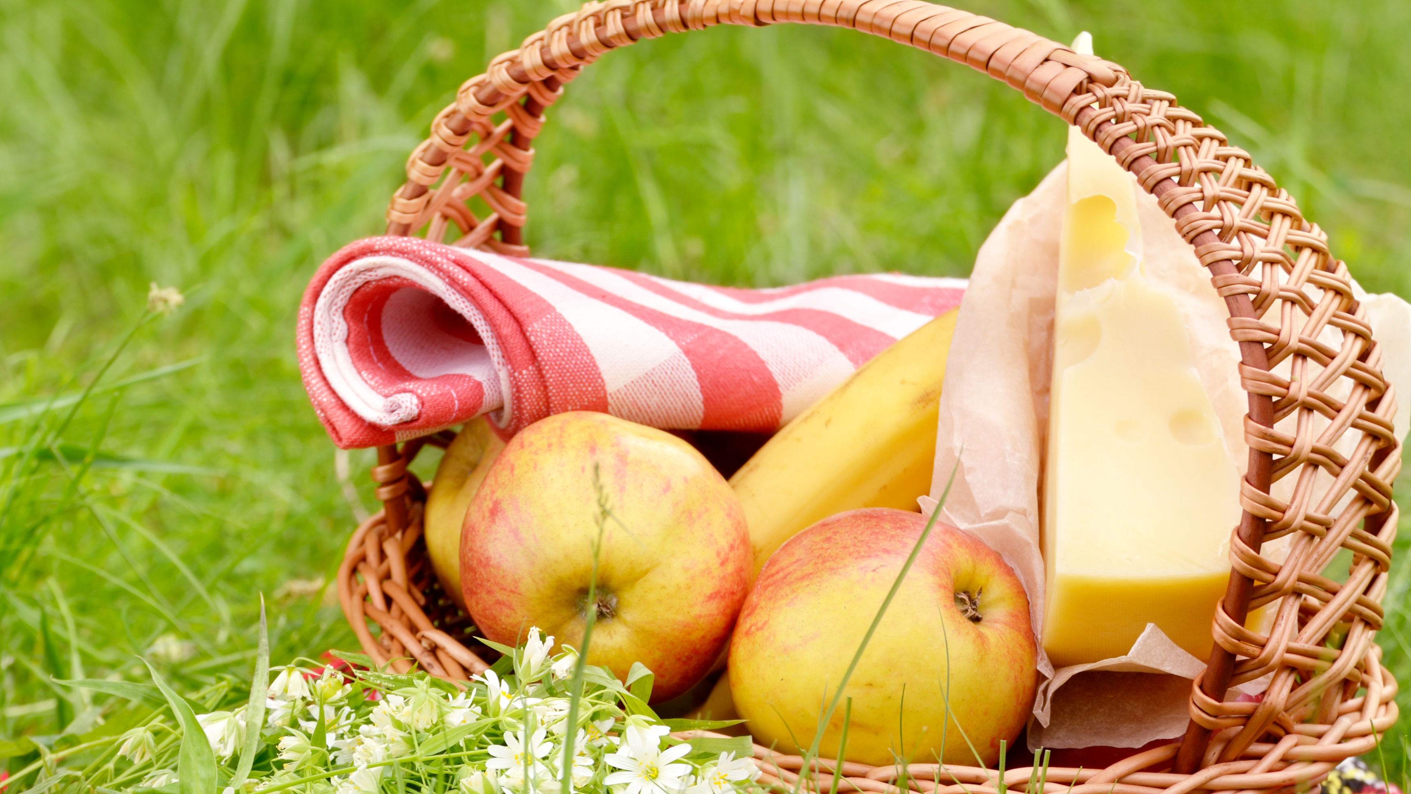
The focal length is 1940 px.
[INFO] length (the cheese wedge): 13.4 centimetres
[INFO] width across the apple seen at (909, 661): 7.6 centimetres
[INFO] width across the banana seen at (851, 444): 4.1 centimetres
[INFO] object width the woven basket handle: 23.1 centimetres
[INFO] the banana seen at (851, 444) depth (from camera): 55.6 centimetres
